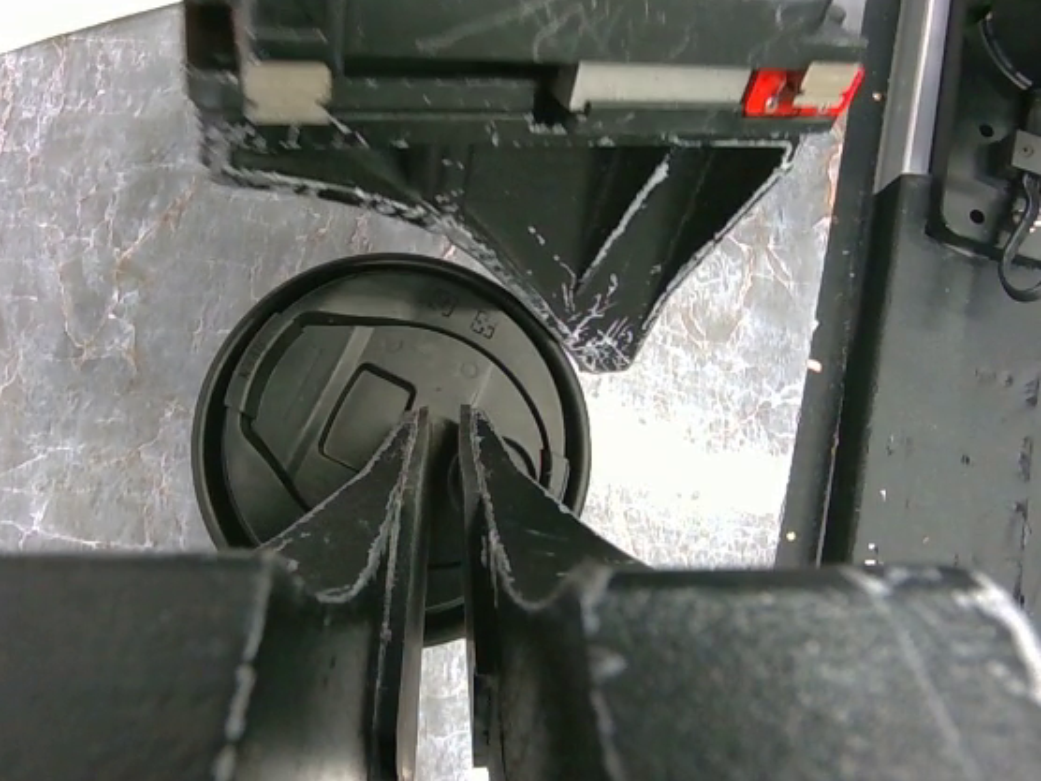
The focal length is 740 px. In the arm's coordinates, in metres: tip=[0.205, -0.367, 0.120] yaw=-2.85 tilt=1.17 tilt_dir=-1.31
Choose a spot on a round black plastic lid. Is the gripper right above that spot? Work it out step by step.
Round black plastic lid: pixel (373, 338)
Spot straight below the gripper: (444, 428)
Gap right in the picture ~ -0.015 m
Gap up in the picture ~ 0.019 m
Picture right, in the arm's axes = (cos(yaw), sin(yaw)) = (cos(-2.85), sin(-2.85)) = (-0.958, -0.287)
Picture up, in the arm's axes = (-sin(yaw), cos(yaw)) = (0.287, -0.958)
Move = gap right * picture right + gap up * picture up = -0.015 * (-0.958, -0.287) + 0.019 * (0.287, -0.958) = (0.020, -0.014) m
Target = tip + move = (0.205, -0.367) + (0.020, -0.014) = (0.225, -0.381) m
Length of the move = sqrt(0.020**2 + (-0.014)**2) = 0.024 m
Lined up (within 0.02 m)? 0.024 >= 0.02, so no
